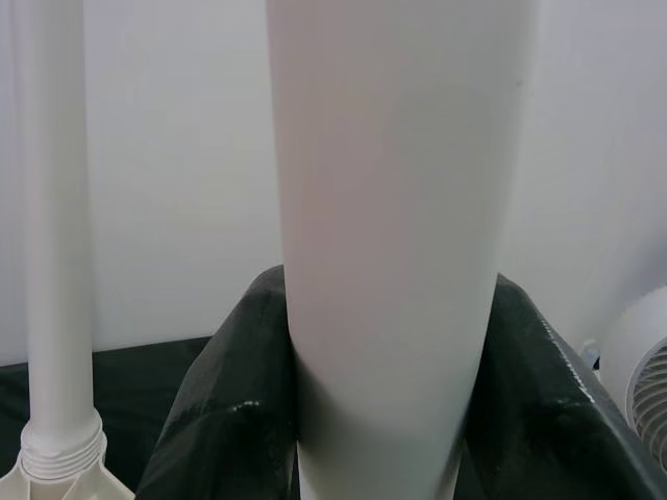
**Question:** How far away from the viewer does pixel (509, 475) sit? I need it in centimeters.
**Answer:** Somewhere near 5.7 cm.

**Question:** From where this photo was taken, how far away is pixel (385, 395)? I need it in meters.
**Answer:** Roughly 0.061 m.

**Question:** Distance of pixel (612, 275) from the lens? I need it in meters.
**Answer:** Estimated at 0.851 m.

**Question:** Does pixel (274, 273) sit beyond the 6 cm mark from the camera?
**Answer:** Yes.

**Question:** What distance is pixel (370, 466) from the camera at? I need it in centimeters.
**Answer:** About 6.6 cm.

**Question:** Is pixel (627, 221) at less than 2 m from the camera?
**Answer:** Yes.

